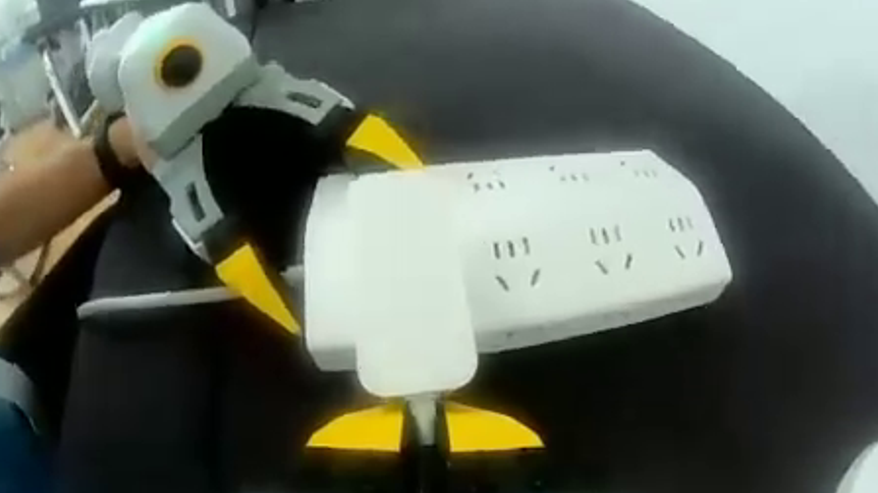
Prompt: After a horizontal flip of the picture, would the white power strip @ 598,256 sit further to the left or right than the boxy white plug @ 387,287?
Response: Left.

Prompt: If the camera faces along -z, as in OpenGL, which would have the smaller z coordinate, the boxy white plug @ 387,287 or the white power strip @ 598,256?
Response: The white power strip.

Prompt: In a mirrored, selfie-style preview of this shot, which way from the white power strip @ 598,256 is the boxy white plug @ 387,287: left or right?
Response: Right.

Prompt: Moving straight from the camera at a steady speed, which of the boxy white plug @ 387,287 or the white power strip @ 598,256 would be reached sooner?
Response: The boxy white plug.

